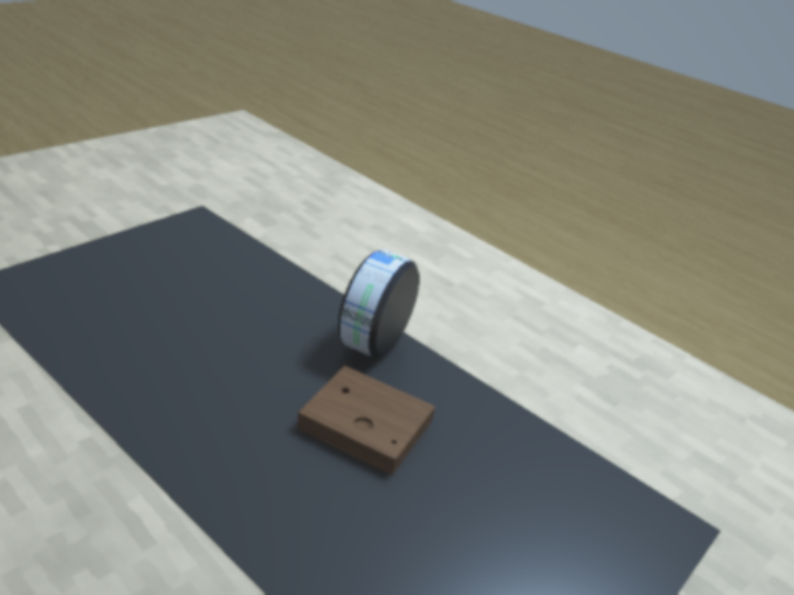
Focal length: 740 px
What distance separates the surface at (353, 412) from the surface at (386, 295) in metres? 0.094 metres.
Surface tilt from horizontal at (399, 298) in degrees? 90°.
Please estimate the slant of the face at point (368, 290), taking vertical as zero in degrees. 45°.
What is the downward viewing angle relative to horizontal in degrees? 33°.
